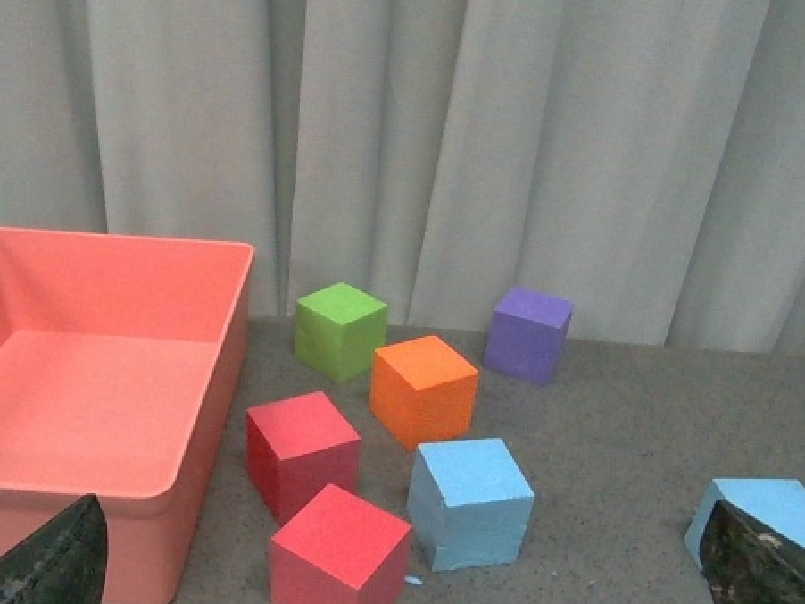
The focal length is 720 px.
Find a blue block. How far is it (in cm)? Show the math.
Location: (470, 494)
Opposite edges: (465, 440), (477, 566)
Size in pixels = √((477 - 465)² + (566 - 440)²) = 127 px
Physical size ≈ 8.2 cm
Distance from the camera = focal length × physical size / size in pixels = 720 × 8.2 / 127 = 46.5 cm
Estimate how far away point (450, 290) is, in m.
0.72
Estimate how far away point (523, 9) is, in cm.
56.5
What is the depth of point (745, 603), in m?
0.09
